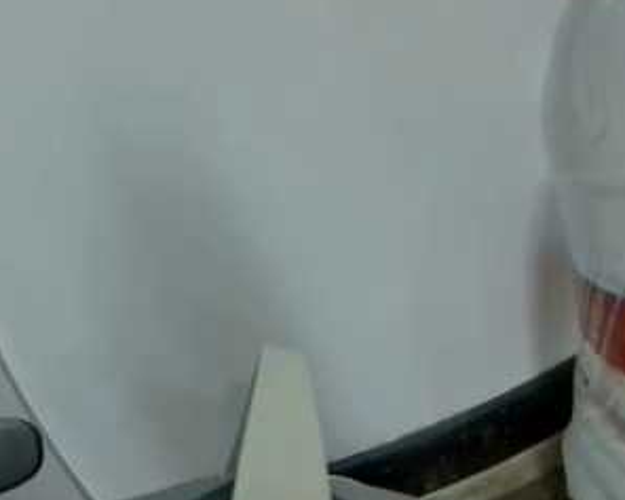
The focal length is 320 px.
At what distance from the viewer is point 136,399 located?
289mm

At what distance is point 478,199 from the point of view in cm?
31.8

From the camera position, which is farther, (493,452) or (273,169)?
(493,452)

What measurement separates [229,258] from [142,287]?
94mm

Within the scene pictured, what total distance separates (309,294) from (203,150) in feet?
0.554

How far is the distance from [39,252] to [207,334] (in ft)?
0.696

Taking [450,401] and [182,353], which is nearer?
[182,353]

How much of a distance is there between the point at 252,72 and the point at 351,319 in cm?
25.5

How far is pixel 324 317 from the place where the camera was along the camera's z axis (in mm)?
307

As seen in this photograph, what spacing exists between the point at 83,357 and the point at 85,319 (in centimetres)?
4.6

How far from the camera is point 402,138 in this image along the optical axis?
30.8 centimetres

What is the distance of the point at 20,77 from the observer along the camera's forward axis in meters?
0.263

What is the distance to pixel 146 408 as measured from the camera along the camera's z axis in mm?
291

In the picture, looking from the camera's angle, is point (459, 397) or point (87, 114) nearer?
point (87, 114)

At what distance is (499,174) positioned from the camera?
31.9cm

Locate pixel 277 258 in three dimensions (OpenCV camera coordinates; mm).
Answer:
(-32, 7, 300)

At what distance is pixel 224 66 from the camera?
0.288 m

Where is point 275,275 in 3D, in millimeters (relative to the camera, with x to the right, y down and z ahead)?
(-35, 24, 301)

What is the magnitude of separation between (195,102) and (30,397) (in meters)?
0.399

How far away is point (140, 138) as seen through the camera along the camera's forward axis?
282mm

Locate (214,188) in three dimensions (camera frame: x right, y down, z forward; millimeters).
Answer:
(-90, -59, 292)
